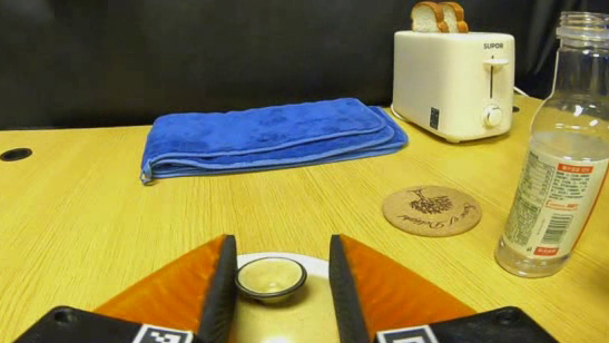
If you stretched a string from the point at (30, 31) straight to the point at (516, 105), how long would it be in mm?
935

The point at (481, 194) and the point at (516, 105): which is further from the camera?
point at (516, 105)

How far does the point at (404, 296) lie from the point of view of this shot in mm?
111

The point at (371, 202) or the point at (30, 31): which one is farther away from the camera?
point at (30, 31)

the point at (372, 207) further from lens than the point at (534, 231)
Yes

